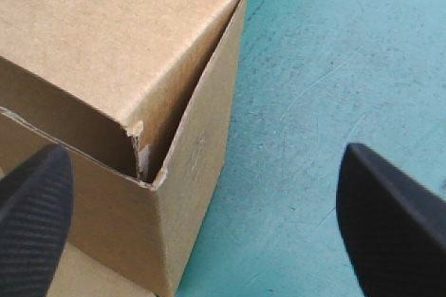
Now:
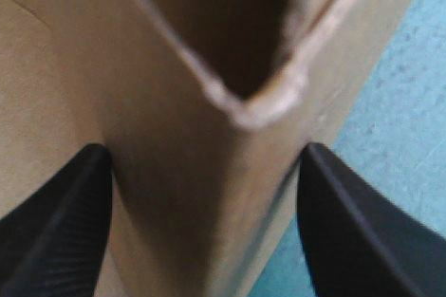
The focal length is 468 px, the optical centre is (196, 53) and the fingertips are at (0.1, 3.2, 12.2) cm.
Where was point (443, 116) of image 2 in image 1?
[294, 85]
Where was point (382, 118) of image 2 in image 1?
[258, 92]
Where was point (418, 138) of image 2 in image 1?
[280, 100]
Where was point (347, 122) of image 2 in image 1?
[237, 98]
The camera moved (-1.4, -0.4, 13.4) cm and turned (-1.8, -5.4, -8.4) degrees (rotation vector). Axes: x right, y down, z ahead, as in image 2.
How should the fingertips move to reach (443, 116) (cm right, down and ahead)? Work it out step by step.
Same point in image 1: (294, 85)
Lens distortion: small
Corrected for the turn = (294, 85) rotated by (1.8, 5.4, 8.4) degrees = (336, 88)
Shift in x = 336 - 443 = -107 px
Pixels from centre = 336 - 196 = 140 px
Depth = (focal length × move right - pixels from centre × move ahead) / shift = (468 × (-1.4) - 140 × 13.4) / (-107) = (-655.2 - 1876) / (-107) = -2531.2 / (-107) = 23.7 cm
Right of the camera = (x - centre x) × depth / focal length = (443 - 196) × 23.7 / 468 = 12.5 cm
Down from the camera = (y - centre y) × depth / focal length = (116 - 53) × 23.7 / 468 = 3.2 cm
Offset = (right, down, depth) - fingertips = (12.5, 3.2, 23.7) - (0.1, 3.2, 12.2) = (12.4, 0.0, 11.5) cm
Between the fingers? no
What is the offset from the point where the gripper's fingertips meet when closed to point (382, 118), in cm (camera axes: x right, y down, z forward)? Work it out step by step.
Same point in image 1: (258, 92)
Lens distortion: small
Corrected for the turn = (258, 92) rotated by (1.8, 5.4, 8.4) degrees = (298, 90)
Shift in x = 298 - 382 = -84 px
Pixels from centre = 298 - 196 = 102 px
Depth = (focal length × move right - pixels from centre × move ahead) / shift = (468 × (-1.4) - 102 × 13.4) / (-84) = (-655.2 - 1366.8) / (-84) = -2022 / (-84) = 24.1 cm
Right of the camera = (x - centre x) × depth / focal length = (382 - 196) × 24.1 / 468 = 9.6 cm
Down from the camera = (y - centre y) × depth / focal length = (118 - 53) × 24.1 / 468 = 3.3 cm
Offset = (right, down, depth) - fingertips = (9.6, 3.3, 24.1) - (0.1, 3.2, 12.2) = (9.5, 0.1, 11.9) cm
Between the fingers? no
